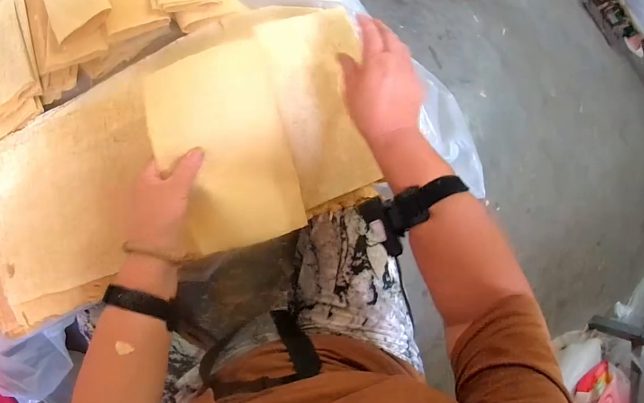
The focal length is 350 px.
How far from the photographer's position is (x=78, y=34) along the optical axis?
0.380 m

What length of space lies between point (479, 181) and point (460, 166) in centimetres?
4.3

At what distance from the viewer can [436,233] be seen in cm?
32.6

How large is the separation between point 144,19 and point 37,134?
0.819 ft

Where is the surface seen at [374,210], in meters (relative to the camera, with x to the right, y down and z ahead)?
(0.058, 0.009, 0.384)

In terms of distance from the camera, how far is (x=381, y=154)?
0.368 meters

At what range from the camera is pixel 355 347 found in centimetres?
42.2

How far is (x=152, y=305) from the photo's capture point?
3.097 ft

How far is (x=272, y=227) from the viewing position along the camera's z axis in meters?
0.426

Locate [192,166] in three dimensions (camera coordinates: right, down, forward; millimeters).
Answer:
(-139, -41, 365)

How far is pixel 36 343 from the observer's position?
442 mm

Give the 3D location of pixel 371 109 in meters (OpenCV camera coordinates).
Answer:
(0.055, -0.099, 0.366)

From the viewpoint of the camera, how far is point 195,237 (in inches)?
15.21

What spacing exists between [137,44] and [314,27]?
27.7cm

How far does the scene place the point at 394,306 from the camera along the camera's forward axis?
1.559ft
